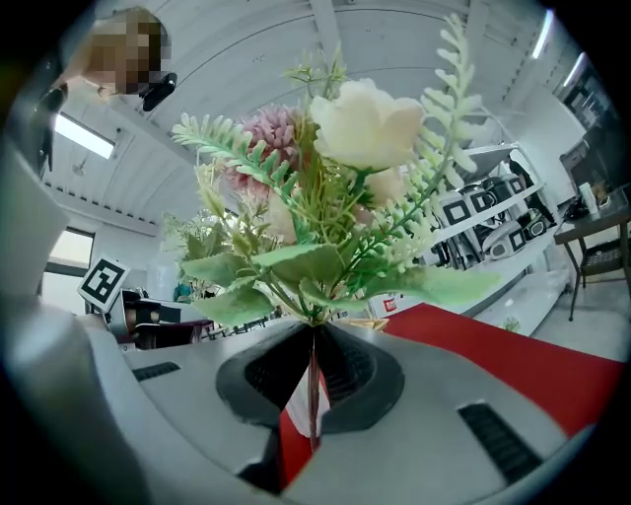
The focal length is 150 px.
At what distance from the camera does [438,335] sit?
0.898ft

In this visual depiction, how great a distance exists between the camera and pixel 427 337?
0.954ft

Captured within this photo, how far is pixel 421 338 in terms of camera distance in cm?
30.0

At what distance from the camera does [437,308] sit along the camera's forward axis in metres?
0.42

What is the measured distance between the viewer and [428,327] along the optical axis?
13.18 inches

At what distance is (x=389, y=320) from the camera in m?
0.53

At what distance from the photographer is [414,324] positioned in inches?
15.50
